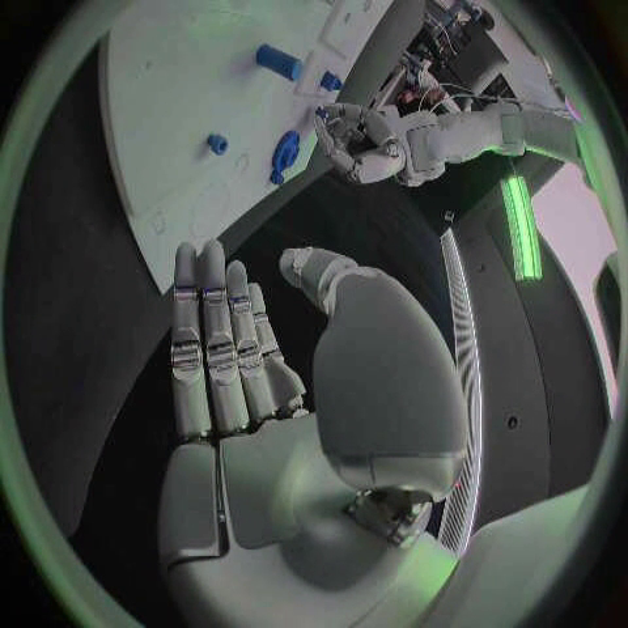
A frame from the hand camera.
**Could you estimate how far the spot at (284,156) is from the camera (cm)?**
23.9 cm.

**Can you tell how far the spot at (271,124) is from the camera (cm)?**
17.2 cm.

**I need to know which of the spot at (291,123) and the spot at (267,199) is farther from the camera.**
The spot at (267,199).

